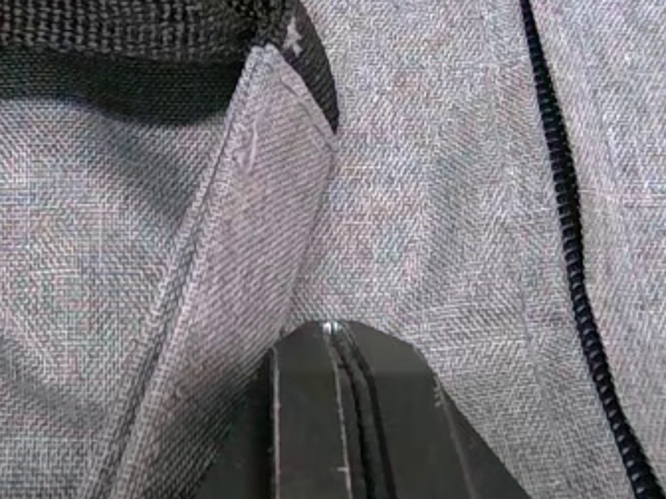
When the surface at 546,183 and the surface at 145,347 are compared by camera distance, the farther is the surface at 546,183.
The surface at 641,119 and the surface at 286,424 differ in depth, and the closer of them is the surface at 286,424.
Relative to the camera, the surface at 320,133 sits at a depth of 10.0 centimeters.
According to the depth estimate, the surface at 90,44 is 9.6 centimeters from the camera.
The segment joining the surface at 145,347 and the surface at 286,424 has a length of 2.2 centimeters.
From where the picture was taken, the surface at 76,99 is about 9.8 centimeters away.
